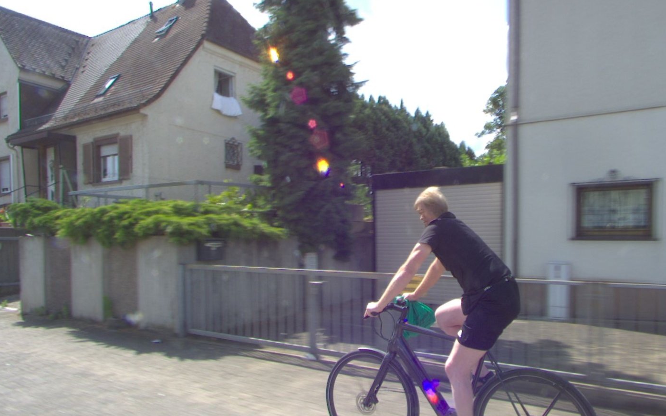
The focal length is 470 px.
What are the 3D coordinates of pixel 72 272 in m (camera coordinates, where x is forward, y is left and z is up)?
(8.70, 4.63, -1.12)

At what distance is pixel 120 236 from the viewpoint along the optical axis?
7.17m

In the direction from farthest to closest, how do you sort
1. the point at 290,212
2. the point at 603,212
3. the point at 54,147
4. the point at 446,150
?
the point at 446,150 → the point at 54,147 → the point at 290,212 → the point at 603,212

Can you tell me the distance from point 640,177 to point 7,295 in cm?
1375

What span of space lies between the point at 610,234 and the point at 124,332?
25.9ft

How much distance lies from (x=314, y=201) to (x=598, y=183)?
4987 millimetres

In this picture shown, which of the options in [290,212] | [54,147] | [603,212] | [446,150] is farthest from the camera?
[446,150]

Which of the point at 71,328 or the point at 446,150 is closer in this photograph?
the point at 71,328

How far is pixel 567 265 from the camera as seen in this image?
293 inches

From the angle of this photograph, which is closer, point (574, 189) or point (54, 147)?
point (574, 189)

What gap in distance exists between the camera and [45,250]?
931cm

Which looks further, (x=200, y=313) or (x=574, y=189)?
(x=574, y=189)

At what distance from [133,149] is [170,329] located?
32.9ft

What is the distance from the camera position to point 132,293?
7.71 m

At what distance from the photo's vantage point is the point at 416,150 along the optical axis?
18.7 metres

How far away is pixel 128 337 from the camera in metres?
6.88

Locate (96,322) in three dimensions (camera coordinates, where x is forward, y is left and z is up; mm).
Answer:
(8138, 3993, -1878)

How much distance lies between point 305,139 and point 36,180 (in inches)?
586

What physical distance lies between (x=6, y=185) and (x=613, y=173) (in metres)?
23.2

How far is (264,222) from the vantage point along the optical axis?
9.26 metres

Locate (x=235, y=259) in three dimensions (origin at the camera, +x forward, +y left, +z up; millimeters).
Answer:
(7740, 1579, -819)

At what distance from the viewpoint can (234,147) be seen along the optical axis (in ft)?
59.5

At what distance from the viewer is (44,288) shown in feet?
30.3
